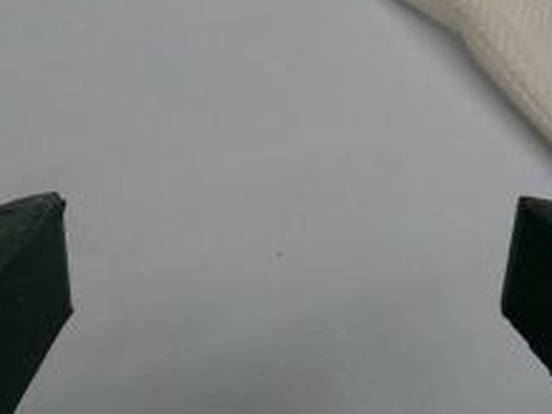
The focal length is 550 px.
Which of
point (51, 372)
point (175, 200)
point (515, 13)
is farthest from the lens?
point (515, 13)

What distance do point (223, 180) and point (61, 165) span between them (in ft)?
0.194

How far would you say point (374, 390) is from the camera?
15.1 centimetres

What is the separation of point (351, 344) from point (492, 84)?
5.35 inches

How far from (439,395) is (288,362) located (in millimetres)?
41

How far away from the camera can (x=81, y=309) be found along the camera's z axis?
6.26 inches

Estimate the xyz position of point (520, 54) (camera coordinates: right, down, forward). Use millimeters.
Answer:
(105, -66, 242)

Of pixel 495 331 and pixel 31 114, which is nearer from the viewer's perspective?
pixel 495 331

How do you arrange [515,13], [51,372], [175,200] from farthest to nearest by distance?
[515,13]
[175,200]
[51,372]

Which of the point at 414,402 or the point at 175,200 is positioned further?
the point at 175,200

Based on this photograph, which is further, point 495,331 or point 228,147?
point 228,147

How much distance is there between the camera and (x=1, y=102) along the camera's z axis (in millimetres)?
211

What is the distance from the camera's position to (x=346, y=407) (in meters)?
0.148

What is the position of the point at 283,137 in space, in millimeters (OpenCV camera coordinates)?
(2, -26, 208)

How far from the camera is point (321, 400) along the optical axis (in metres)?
0.148

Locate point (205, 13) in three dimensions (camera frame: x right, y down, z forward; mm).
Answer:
(-34, -92, 256)

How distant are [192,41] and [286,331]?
0.470ft

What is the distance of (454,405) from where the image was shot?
0.150 m

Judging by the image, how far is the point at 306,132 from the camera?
0.210 metres

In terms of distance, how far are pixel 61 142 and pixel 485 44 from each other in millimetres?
183

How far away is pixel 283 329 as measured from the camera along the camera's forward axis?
0.160 meters

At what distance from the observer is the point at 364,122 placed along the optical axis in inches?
8.47

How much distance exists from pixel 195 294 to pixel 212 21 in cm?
14.3
